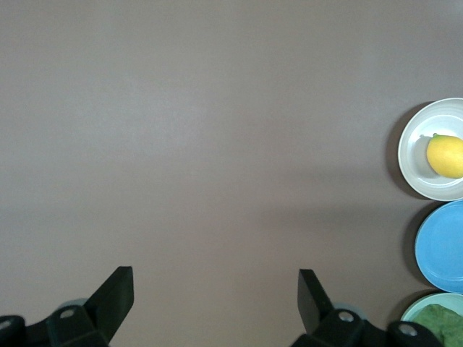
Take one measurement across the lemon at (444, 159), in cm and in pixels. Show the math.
Real span ≈ 7.6 cm
Edge pixels: (444, 135), (444, 176)
Apparent span = 176 − 135 = 41 px
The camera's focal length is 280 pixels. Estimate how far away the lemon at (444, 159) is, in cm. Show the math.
Distance from the camera = focal length × real span ÷ apparent span = 280 × 7.6 ÷ 41 = 51.9 cm
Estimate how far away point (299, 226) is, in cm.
58.4
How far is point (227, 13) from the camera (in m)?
0.539
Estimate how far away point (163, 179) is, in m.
0.579
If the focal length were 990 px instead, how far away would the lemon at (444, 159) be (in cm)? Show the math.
Distance from the camera = focal length × real span ÷ apparent span = 990 × 7.6 ÷ 41 = 183.5 cm
